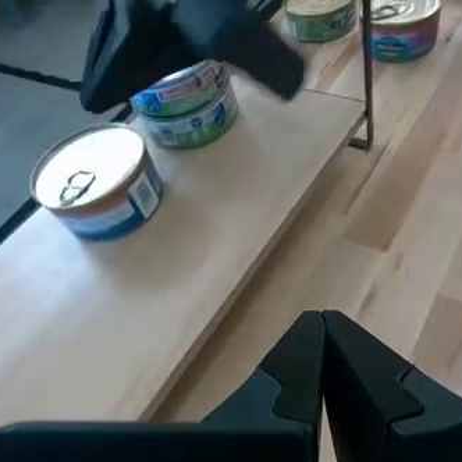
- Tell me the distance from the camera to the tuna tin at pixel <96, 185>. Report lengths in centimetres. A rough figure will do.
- Approximately 31 cm.
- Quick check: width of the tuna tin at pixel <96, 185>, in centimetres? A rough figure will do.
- Approximately 8 cm.
